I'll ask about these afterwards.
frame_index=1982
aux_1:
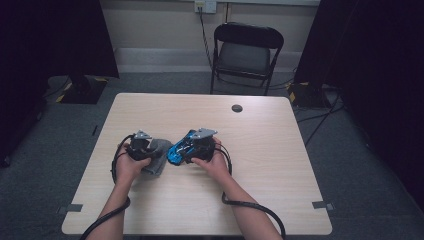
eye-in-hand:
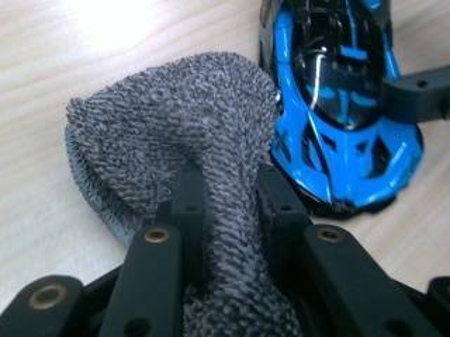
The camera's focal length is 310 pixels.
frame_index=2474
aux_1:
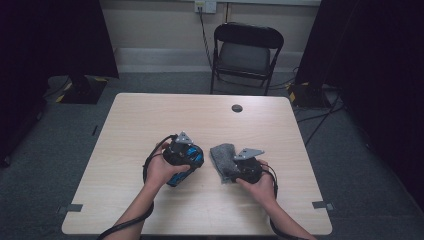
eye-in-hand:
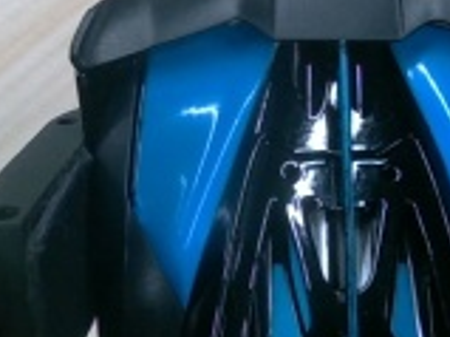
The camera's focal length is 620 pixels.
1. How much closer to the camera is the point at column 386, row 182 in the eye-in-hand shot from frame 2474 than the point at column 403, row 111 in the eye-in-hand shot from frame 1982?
53 mm.
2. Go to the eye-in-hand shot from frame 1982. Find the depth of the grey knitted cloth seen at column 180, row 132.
88 mm.
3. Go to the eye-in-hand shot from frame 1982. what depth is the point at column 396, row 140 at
132 mm.
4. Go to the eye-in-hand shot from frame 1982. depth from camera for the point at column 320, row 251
64 mm.
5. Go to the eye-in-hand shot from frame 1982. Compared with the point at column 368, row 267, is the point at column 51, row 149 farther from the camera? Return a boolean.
True
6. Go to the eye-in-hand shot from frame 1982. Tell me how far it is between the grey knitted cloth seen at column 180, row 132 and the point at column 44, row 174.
72 mm.
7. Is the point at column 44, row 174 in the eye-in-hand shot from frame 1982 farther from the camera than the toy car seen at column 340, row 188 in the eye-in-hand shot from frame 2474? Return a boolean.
True
